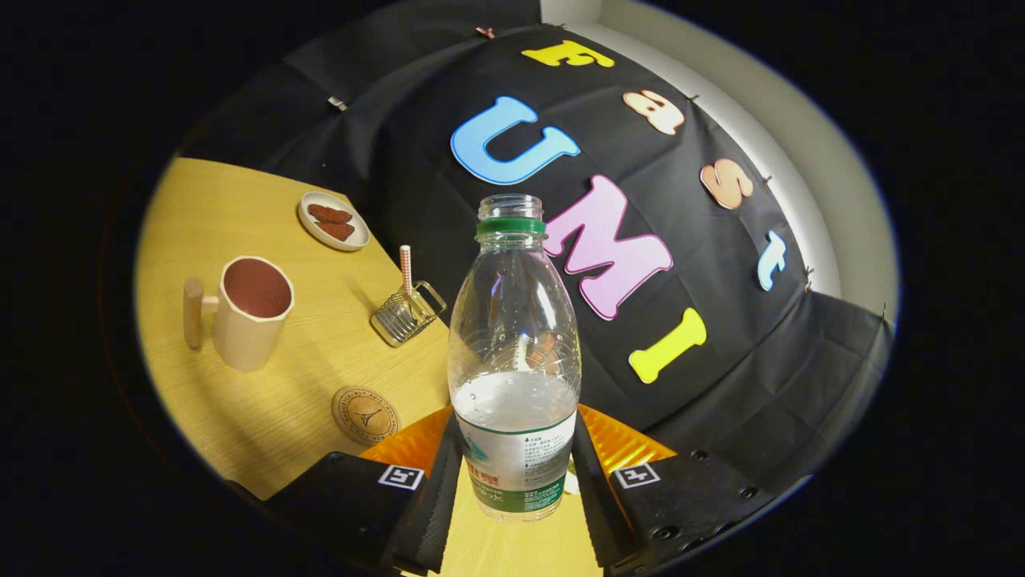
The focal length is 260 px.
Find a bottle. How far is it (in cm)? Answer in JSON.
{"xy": [514, 343], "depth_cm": 9.8}
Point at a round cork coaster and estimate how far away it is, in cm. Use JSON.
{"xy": [364, 413], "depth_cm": 24.8}
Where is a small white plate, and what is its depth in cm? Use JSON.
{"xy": [354, 243], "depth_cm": 52.8}
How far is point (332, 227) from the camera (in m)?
0.48
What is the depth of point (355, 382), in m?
0.28
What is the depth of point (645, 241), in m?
0.64
